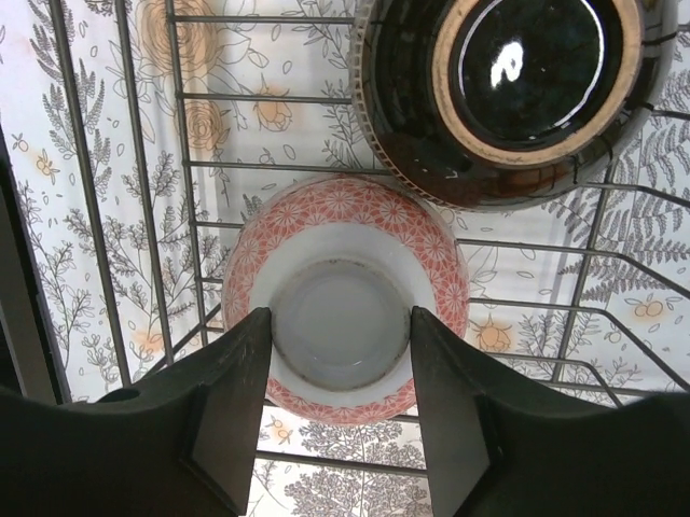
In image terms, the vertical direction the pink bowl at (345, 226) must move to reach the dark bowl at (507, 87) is up.
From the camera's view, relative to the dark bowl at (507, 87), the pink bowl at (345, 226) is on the left.
